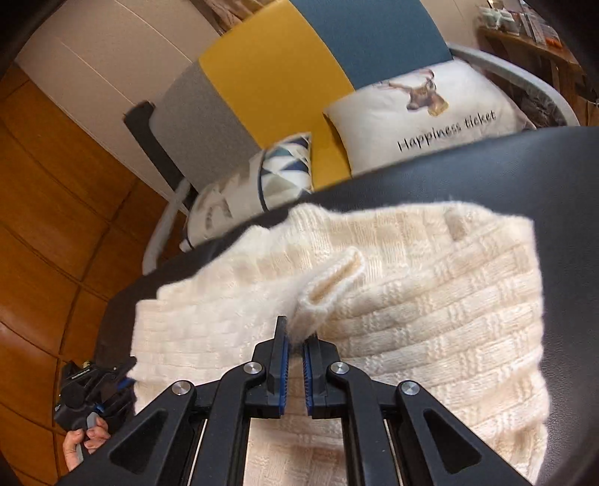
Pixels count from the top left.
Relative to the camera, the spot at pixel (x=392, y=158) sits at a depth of 42.6 centimeters.
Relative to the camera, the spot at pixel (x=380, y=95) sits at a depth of 42.2 centimeters.
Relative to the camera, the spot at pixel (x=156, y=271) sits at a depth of 48.5 centimeters.
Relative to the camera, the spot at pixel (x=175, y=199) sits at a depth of 81.4 centimeters.
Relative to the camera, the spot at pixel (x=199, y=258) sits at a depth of 37.1 centimeters.
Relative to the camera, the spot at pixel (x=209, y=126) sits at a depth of 67.8 centimeters.
